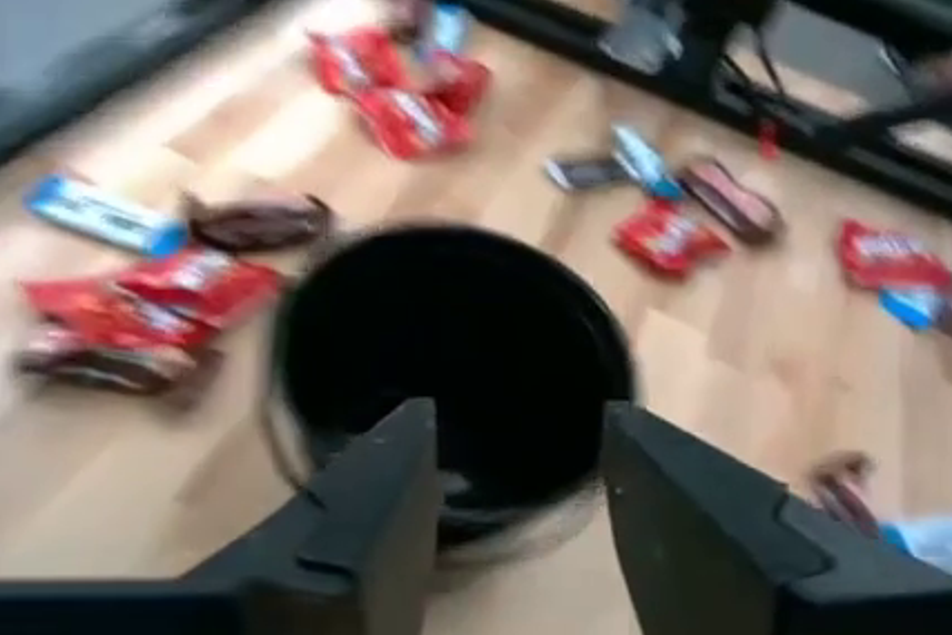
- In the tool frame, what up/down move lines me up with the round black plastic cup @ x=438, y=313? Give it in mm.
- Shift 72 mm down.
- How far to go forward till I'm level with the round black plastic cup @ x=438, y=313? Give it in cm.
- Around 24.2 cm to go.
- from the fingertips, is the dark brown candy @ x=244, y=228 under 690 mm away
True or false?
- True
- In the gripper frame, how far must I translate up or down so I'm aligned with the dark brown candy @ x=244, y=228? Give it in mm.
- You'd move 51 mm down.
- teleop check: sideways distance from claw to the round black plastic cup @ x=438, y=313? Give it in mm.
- From here, 20 mm left.
